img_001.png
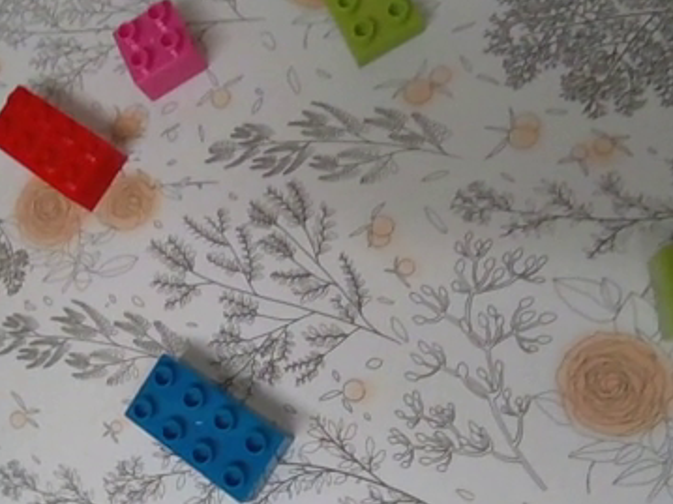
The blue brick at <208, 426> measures 1.3 in across.
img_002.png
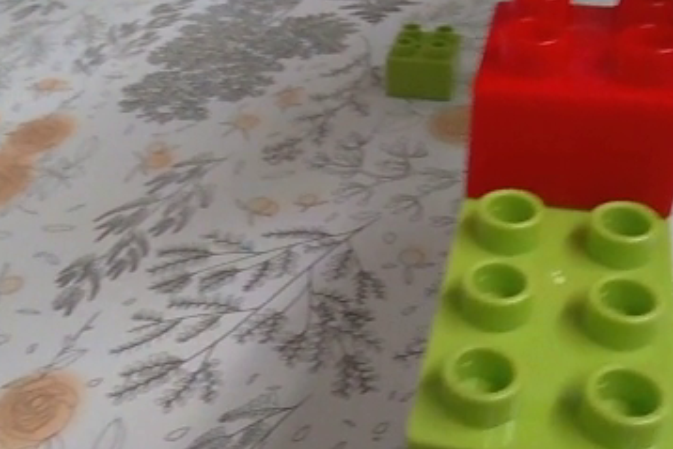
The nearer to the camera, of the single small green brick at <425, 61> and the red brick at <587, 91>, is the red brick.
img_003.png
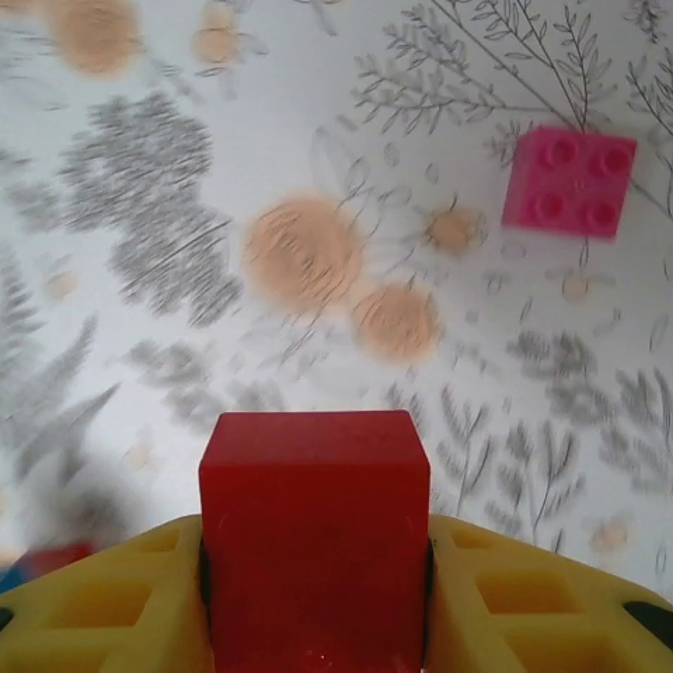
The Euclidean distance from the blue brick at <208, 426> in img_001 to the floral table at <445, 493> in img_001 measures 3.8 in.
